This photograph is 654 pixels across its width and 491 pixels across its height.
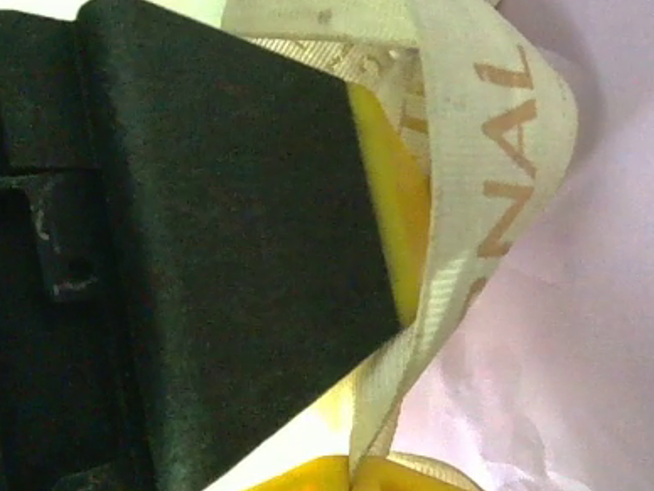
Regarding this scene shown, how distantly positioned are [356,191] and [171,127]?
1.07 inches

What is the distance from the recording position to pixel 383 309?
0.09 m

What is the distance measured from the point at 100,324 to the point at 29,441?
0.01 meters

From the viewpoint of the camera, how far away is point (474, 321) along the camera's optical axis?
13.0cm

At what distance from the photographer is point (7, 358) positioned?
7.2 cm

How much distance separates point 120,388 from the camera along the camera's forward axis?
77 mm

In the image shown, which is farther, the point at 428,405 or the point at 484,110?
the point at 428,405

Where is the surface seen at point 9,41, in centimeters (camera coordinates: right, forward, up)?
(-3.7, 7.7, 2.4)

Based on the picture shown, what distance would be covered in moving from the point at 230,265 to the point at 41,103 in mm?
29

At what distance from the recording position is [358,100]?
9.5cm

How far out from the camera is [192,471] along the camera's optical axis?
0.07m

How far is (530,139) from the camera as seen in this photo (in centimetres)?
8.8

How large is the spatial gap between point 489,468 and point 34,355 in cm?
9.8

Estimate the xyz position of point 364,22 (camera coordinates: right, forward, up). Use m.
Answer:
(0.006, 0.103, 0.035)

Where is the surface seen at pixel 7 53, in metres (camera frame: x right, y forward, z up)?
(-0.037, 0.077, 0.022)

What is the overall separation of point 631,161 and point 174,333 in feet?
0.24

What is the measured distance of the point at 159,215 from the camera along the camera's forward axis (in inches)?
2.99

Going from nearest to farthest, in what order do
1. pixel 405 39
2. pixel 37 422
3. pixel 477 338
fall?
pixel 37 422 < pixel 405 39 < pixel 477 338

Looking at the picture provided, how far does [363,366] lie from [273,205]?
0.090 ft

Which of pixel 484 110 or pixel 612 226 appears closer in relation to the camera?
pixel 484 110

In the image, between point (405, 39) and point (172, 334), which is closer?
point (172, 334)

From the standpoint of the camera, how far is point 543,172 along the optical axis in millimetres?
92

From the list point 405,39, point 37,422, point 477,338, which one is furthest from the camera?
point 477,338
